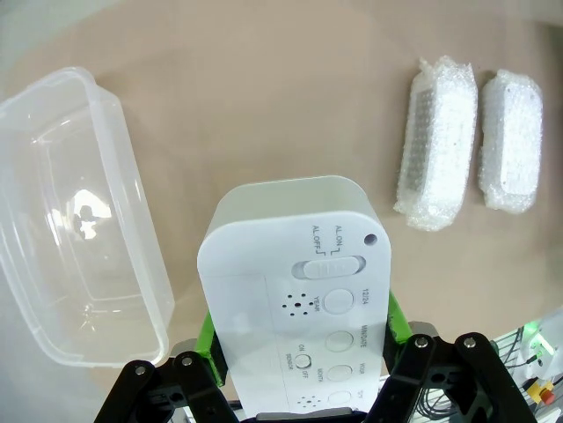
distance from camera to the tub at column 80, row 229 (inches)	14.9
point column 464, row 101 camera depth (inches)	10.6
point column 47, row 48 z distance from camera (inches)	12.6
